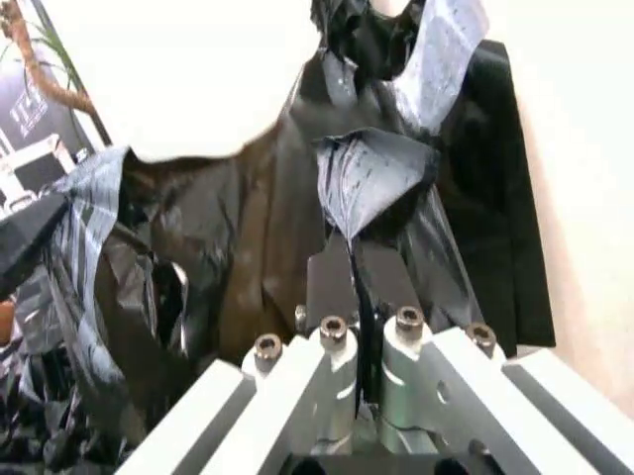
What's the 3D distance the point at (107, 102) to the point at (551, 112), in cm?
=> 77.8 cm
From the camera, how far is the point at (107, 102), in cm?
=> 67.6 cm
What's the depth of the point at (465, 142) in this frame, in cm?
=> 33.8 cm
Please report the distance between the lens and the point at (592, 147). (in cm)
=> 33.8 cm
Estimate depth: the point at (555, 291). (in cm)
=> 41.1 cm
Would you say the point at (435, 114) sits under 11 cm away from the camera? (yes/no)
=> no
